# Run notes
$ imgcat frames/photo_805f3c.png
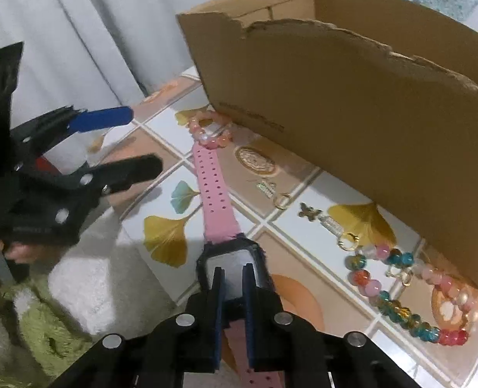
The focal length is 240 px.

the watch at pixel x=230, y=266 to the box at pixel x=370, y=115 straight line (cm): 11.3
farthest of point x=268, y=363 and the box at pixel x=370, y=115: box at pixel x=370, y=115
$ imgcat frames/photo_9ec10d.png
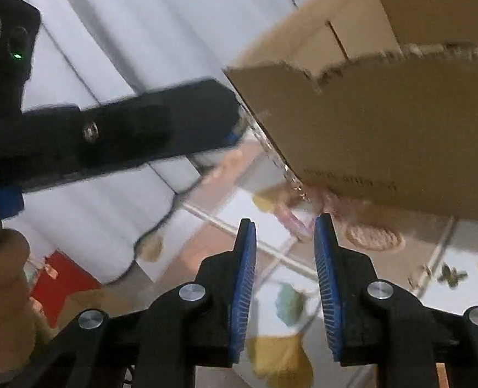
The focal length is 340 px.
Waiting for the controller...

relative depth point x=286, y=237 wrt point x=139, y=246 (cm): -111.0
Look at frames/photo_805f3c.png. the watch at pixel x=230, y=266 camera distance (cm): 13.1
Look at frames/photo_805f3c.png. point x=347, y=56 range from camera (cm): 8.9
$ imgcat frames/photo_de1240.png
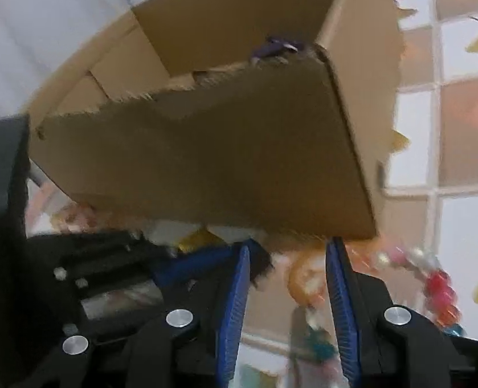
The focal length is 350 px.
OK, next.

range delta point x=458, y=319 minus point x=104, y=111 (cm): -4.4
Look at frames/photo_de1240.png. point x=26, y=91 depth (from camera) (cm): 120.2
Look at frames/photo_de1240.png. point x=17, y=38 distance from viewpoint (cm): 111.7
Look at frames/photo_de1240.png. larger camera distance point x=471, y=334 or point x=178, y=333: point x=471, y=334
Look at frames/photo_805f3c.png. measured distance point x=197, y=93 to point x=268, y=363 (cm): 28.5
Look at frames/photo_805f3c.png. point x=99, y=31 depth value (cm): 77.9
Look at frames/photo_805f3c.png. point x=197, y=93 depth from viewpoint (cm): 27.4
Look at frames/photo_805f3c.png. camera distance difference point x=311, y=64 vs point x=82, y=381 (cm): 6.9
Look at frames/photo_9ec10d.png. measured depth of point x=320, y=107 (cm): 17.0
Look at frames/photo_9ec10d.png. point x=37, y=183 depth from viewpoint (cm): 8.2
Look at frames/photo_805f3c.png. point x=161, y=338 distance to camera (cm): 6.4
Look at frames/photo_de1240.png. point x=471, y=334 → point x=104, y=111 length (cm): 20.4
